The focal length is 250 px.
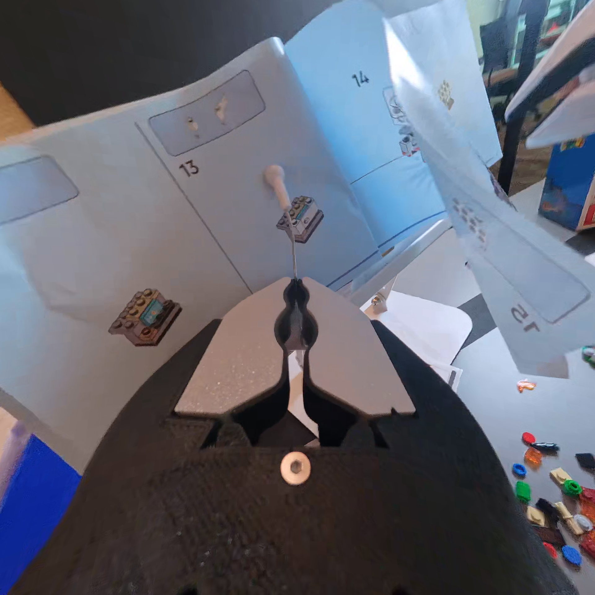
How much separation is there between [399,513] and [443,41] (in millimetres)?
284

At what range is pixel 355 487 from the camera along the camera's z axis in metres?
0.047

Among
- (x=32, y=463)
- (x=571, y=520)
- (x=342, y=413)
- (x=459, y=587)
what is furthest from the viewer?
(x=32, y=463)

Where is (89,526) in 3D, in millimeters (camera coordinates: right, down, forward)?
(-37, 41, 45)

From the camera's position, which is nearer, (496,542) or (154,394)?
(496,542)

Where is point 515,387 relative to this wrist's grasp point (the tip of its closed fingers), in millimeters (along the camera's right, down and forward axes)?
(203, 93, 88)

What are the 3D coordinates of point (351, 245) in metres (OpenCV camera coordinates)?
(0.032, -0.031, 0.150)

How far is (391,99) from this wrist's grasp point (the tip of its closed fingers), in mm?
141

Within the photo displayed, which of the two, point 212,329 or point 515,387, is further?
point 515,387

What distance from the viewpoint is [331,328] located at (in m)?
0.092

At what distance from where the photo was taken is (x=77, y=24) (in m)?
0.100

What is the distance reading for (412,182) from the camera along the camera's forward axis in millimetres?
180

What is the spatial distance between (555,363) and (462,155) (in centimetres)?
10.3

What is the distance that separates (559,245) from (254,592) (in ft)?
0.424

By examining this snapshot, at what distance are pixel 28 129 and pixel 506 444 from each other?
13.65 inches

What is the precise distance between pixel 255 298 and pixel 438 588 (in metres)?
0.092

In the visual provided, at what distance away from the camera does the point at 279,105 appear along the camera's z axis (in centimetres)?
11.9

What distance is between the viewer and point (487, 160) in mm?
216

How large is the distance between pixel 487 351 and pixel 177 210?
315 mm

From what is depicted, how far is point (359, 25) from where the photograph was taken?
0.153 meters

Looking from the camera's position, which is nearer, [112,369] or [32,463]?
[112,369]

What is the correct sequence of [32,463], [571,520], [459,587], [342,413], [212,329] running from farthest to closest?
[32,463]
[571,520]
[212,329]
[342,413]
[459,587]

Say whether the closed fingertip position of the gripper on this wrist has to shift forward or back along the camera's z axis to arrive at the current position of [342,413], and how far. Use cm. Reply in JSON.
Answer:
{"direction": "back", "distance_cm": 7.8}

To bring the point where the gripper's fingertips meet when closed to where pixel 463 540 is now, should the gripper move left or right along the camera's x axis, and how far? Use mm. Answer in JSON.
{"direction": "right", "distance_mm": 28}

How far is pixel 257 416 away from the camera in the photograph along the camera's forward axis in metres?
0.069

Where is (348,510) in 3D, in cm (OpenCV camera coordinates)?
(0.9, 3.8, 4.4)

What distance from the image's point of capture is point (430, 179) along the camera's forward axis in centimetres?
18.7
